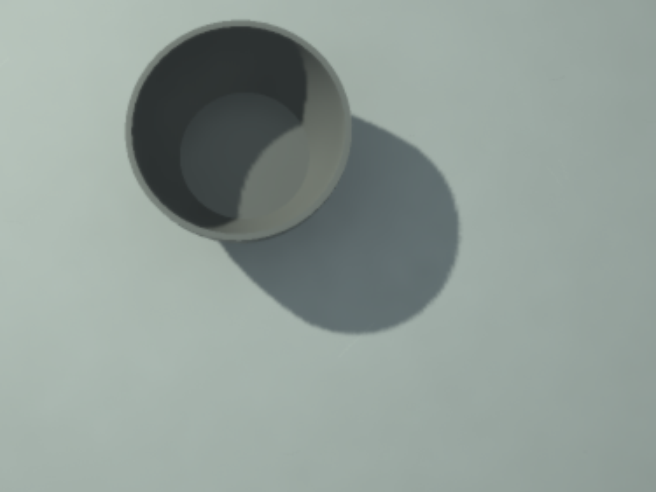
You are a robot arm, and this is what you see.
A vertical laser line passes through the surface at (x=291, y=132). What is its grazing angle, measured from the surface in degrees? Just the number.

90

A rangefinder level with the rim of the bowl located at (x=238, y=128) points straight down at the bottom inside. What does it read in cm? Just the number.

4.0

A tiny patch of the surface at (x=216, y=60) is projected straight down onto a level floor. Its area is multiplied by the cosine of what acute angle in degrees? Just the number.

70

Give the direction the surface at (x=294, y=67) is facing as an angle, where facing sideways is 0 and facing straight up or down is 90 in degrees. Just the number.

16

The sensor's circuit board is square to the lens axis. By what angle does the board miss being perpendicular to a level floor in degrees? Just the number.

81

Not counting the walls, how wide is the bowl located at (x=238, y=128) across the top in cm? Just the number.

8.7

